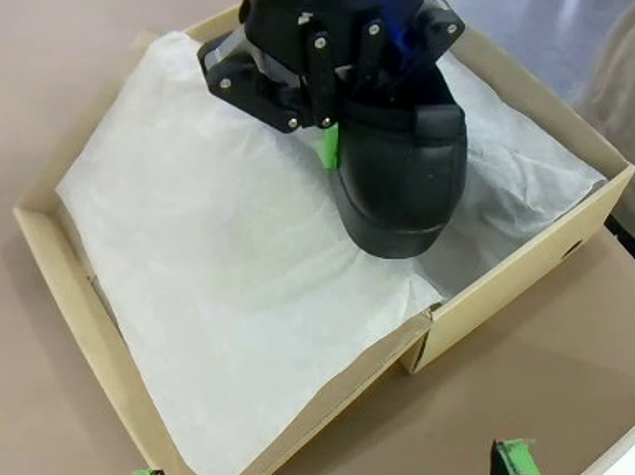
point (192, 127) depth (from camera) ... 17.8in
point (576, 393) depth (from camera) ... 17.3in
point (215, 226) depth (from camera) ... 17.0in
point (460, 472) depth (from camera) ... 16.3in
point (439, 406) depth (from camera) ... 17.4in
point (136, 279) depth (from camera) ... 17.9in
